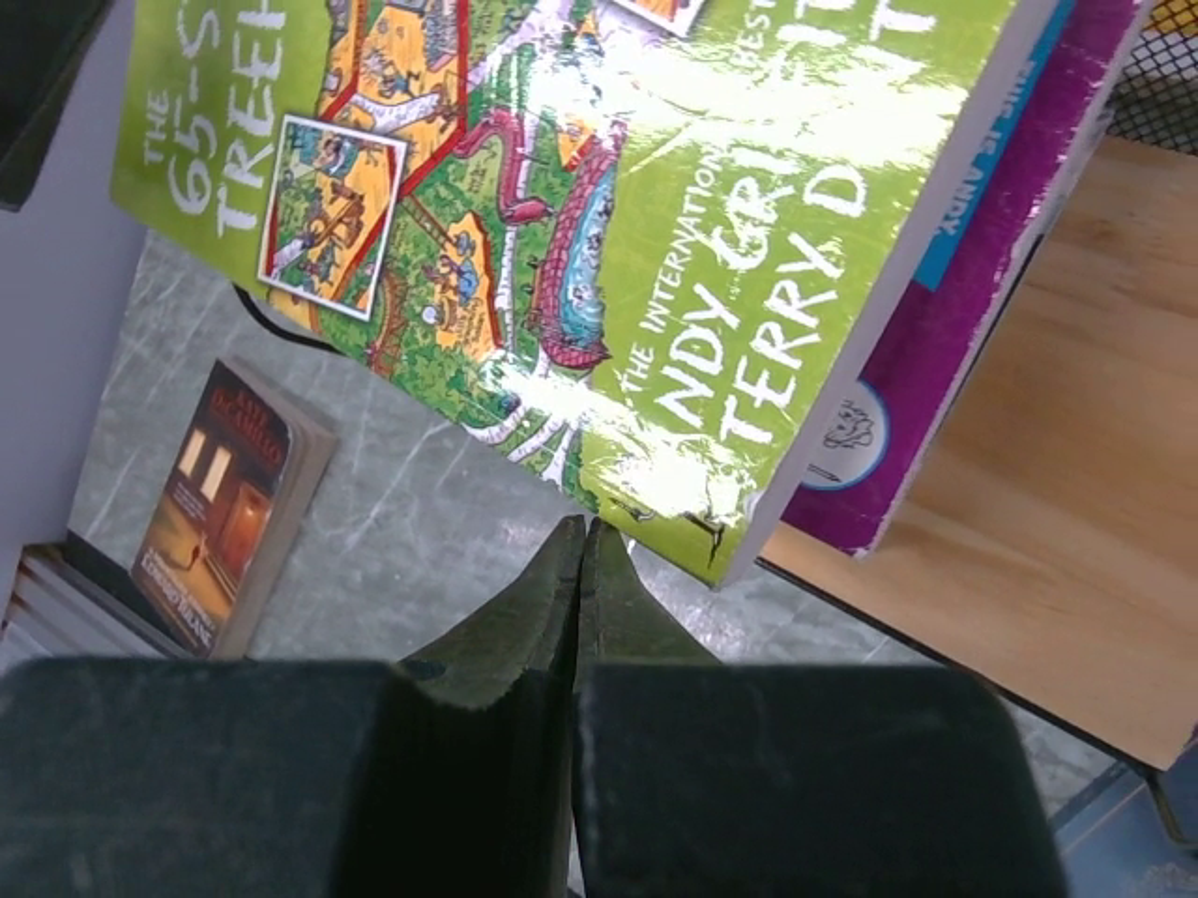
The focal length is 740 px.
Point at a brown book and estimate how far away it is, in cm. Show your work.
Location: (255, 449)
Endpoints: (176, 639), (281, 389)
Apparent size = sqrt((281 - 176)**2 + (639 - 389)**2) = 271 px
Actual size ~ 20.9 cm
Depth = focal length * actual size / apparent size = 740 * 20.9 / 271 = 57.1 cm
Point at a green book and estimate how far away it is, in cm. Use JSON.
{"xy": [622, 232], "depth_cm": 12.6}
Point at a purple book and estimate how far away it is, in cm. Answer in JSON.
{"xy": [863, 468], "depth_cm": 13.9}
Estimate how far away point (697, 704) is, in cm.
3.3
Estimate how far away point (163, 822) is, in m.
0.030
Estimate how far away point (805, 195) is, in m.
0.110
